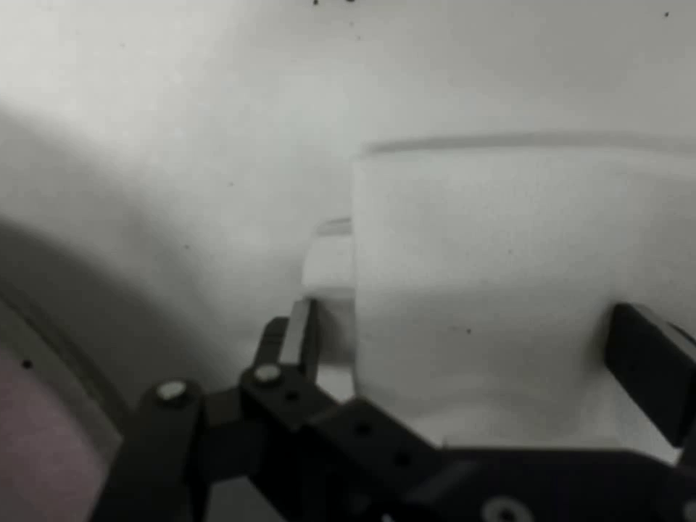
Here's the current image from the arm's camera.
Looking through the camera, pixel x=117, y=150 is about 0.170 m away.
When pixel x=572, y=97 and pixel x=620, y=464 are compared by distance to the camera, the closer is pixel x=620, y=464.
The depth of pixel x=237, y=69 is 0.167 m.
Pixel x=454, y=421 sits 0.166 m from the camera.
